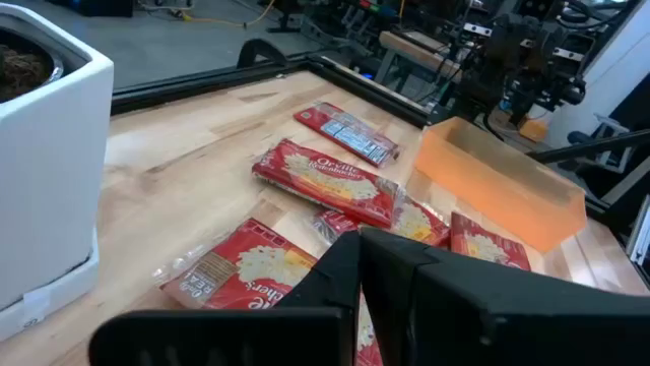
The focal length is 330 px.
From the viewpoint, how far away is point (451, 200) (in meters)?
0.517

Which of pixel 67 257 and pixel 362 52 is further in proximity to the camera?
pixel 362 52

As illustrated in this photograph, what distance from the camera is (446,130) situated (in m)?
0.612

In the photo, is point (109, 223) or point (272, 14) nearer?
point (109, 223)

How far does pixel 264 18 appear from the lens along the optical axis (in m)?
3.808

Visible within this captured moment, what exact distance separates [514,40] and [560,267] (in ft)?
1.109

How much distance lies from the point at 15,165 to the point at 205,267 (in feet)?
0.467

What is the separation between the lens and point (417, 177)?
54.2 centimetres

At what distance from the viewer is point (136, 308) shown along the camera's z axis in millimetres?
215

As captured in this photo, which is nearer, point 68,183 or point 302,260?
point 68,183

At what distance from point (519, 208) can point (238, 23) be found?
381.6cm

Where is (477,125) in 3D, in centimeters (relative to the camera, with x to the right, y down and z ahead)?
(31.4, -12.9, 68.5)

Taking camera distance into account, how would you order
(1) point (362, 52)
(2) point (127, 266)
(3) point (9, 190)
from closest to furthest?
(3) point (9, 190)
(2) point (127, 266)
(1) point (362, 52)

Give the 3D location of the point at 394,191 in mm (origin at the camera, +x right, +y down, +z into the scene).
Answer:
(83, 6, 408)

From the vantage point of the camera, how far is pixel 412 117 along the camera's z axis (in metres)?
0.734

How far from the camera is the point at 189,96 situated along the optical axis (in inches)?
18.63

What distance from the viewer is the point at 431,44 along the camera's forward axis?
2.067 m

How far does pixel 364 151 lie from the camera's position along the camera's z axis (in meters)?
0.511

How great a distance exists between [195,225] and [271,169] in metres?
0.108

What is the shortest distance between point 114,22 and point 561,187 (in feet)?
10.643

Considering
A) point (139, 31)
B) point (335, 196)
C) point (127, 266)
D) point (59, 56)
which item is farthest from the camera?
point (139, 31)

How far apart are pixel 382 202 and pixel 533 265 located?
9.69 inches

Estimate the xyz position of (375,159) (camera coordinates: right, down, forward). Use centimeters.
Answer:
(7.3, -4.3, 50.7)
